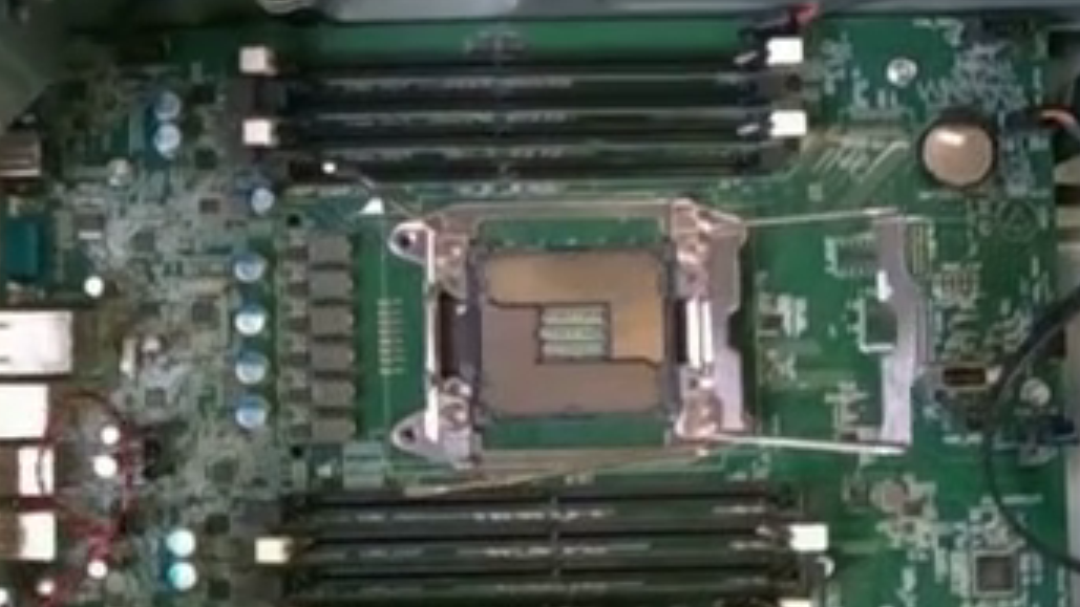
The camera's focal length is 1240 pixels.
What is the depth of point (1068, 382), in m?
0.364
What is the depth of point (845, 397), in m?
0.355
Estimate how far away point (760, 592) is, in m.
0.348
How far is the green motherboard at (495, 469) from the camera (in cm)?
35.5
